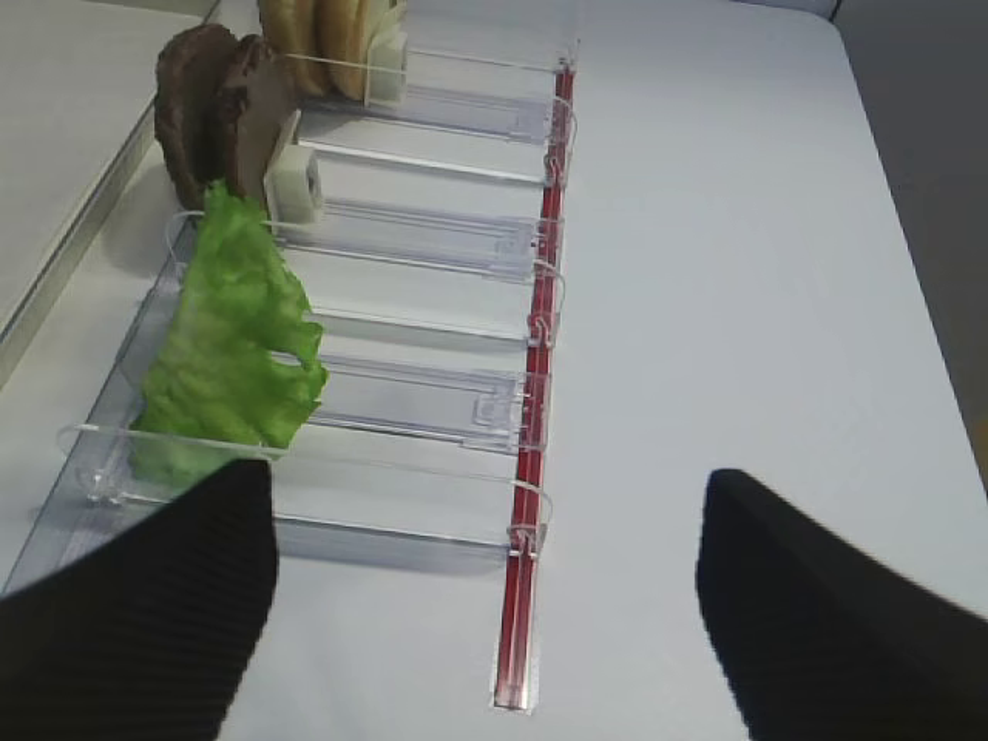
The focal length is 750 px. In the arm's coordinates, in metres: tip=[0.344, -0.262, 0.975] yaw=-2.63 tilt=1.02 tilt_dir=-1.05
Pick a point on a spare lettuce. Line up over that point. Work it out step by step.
Spare lettuce: pixel (224, 348)
Spot straight below the gripper: (493, 722)
Error right in the picture ≈ -0.098 m
Error up in the picture ≈ 0.111 m
Picture right, in the arm's axes = (cos(yaw), sin(yaw)) = (cos(-2.63), sin(-2.63)) = (-0.872, -0.490)
Picture up, in the arm's axes = (-sin(yaw), cos(yaw)) = (0.490, -0.872)
Move = error right · picture right + error up · picture up = -0.098 · (-0.872, -0.490) + 0.111 · (0.490, -0.872) = (0.140, -0.049) m
Target = tip + move = (0.344, -0.262) + (0.140, -0.049) = (0.484, -0.311) m
Length of the move = √(0.140² + (-0.049)²) = 0.148 m
Lined up already (within 0.02 m)? 0.148 ≥ 0.02, so no
